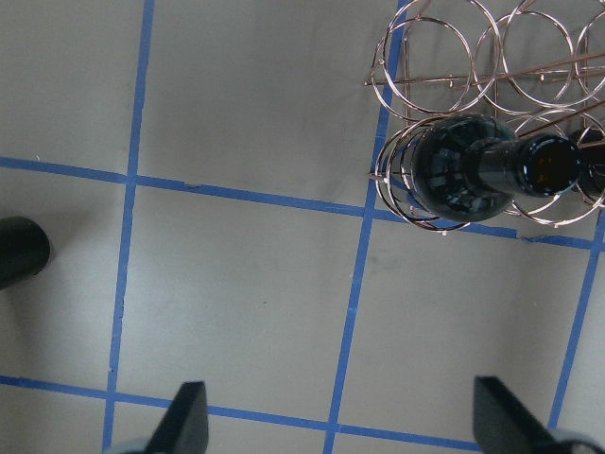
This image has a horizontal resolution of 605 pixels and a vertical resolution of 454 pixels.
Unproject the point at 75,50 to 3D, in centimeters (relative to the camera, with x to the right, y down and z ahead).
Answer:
(-23.0, -17.1, 42.9)

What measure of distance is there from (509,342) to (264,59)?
387mm

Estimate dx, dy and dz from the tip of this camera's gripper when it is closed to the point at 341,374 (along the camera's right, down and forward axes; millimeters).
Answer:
(25, 101, 310)

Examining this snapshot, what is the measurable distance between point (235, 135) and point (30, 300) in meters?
0.28

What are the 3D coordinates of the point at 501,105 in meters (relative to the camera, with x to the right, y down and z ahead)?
(0.190, -0.117, 0.429)

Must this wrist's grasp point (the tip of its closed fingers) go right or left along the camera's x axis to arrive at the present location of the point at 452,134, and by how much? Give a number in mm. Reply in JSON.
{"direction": "right", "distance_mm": 79}

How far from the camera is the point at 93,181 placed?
0.45 m

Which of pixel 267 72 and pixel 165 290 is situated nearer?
pixel 267 72

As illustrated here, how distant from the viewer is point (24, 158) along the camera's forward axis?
1.458 feet

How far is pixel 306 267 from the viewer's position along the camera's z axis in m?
0.46

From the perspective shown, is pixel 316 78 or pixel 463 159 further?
pixel 316 78

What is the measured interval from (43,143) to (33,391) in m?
0.27

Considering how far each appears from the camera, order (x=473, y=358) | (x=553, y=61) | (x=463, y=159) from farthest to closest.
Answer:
1. (x=473, y=358)
2. (x=553, y=61)
3. (x=463, y=159)

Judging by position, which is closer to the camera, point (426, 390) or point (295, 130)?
point (295, 130)

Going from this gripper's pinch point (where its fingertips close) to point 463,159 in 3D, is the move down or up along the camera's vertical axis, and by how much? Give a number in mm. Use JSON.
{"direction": "up", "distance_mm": 99}

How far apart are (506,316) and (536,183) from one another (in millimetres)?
312

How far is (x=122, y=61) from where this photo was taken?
0.43 meters

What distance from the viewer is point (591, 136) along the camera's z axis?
40.2 cm

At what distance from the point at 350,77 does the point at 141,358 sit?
36.7 cm

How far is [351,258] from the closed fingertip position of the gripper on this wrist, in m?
0.30

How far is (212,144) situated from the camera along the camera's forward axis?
0.44 metres

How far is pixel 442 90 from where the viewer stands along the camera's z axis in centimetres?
42.8

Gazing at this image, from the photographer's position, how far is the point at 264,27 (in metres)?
0.42

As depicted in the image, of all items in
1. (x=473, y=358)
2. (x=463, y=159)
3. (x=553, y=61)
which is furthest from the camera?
(x=473, y=358)

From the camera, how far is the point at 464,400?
1.549ft

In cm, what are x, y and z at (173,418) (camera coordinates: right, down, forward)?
(-3.7, 5.3, 11.9)

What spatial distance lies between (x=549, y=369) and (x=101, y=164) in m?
0.52
